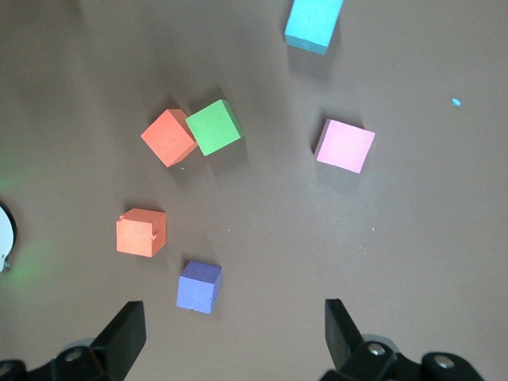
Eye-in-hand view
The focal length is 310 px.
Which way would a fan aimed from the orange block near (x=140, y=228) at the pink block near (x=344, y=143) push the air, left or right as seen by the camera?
right
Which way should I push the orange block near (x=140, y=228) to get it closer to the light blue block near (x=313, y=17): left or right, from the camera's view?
right
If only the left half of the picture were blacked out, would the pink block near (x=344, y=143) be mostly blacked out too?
no
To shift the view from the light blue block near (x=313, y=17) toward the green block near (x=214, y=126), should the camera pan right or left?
left
